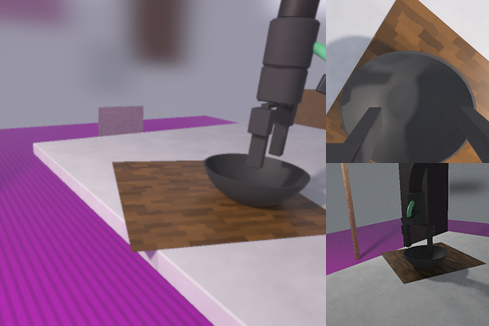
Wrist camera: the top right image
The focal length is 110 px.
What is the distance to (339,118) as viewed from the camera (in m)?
0.208

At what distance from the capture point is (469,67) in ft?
0.576

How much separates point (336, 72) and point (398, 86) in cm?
10.2

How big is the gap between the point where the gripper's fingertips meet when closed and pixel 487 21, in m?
0.158

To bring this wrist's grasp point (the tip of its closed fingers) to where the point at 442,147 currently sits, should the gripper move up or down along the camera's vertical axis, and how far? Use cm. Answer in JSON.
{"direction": "down", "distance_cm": 6.3}

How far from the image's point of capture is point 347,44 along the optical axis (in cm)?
17.2

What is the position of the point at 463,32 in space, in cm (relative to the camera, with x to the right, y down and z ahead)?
(7.9, -7.0, 16.3)

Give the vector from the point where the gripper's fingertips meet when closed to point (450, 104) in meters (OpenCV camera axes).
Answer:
(0.051, -0.001, 0.052)

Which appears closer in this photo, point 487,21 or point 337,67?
point 487,21

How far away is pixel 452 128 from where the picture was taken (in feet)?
0.561

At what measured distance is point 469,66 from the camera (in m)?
0.176

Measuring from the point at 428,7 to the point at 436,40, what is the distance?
4.4 centimetres

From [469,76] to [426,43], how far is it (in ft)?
0.280

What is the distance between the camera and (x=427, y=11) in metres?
0.156

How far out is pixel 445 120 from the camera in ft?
0.590

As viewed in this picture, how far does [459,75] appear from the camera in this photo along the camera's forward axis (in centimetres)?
12.8

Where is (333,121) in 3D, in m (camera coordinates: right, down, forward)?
(-0.135, 0.072, 0.210)

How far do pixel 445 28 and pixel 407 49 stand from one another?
61 millimetres

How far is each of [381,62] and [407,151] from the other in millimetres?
146

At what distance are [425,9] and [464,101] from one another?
13.3 cm

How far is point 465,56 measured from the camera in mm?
172

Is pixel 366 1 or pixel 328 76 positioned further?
pixel 328 76

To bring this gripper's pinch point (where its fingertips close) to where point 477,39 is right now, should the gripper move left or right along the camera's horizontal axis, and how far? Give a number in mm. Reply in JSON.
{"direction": "right", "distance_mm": 87}

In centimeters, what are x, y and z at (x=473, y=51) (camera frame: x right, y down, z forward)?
(9.7, -4.4, 16.9)
